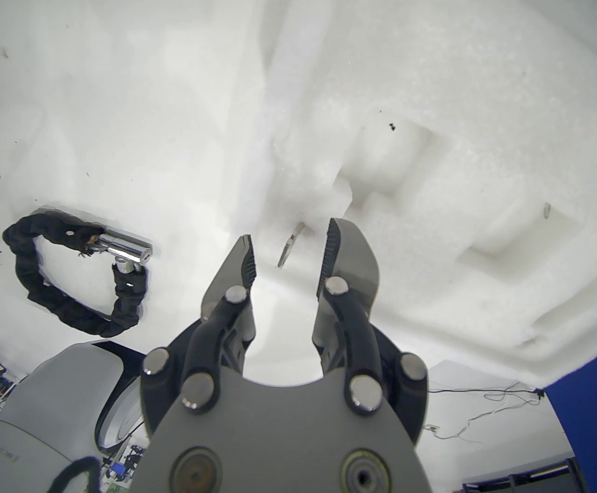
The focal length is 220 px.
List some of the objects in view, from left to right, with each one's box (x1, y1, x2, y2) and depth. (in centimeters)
white foam block: [0, 0, 597, 386]; 9.3 cm
black chain bike lock: [2, 213, 152, 338]; 23.1 cm

